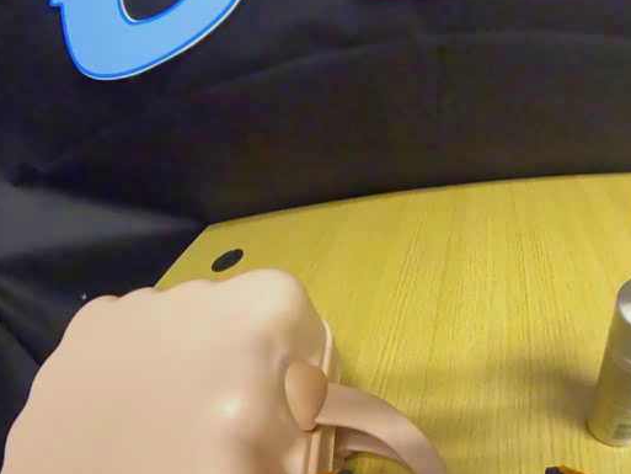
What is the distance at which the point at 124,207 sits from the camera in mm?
704

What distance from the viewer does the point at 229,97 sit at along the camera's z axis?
50.1 cm

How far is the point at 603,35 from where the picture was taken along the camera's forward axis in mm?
306

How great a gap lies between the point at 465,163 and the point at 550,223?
154 mm

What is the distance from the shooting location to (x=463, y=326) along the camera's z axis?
31.9 centimetres

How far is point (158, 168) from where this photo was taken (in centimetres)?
62.1

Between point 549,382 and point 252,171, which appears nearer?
point 549,382

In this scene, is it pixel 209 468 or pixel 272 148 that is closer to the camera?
pixel 209 468

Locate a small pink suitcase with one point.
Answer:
[164,414]

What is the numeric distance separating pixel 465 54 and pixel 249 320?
38.7 cm

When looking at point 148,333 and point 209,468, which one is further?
point 148,333

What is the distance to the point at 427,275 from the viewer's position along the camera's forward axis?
0.394 meters

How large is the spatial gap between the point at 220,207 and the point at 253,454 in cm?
55.6

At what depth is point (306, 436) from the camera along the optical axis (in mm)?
167

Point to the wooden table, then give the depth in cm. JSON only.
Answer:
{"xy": [471, 267], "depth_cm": 37.8}

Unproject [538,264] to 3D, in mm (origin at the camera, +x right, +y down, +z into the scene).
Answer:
(216, 26, 346)

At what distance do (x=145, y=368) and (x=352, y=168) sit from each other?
0.423 meters

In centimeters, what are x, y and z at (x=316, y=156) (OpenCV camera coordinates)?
(-0.4, -12.4, 54.5)

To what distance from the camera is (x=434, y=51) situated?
394mm
